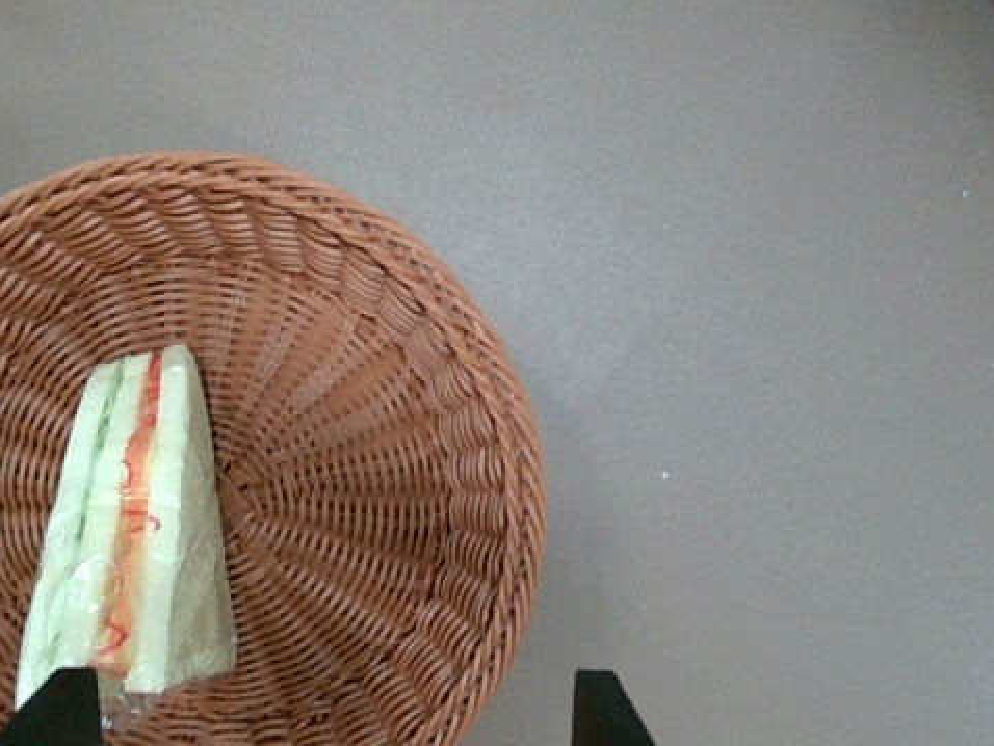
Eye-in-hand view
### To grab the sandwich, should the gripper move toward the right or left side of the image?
left

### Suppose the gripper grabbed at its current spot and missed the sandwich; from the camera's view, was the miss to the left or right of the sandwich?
right

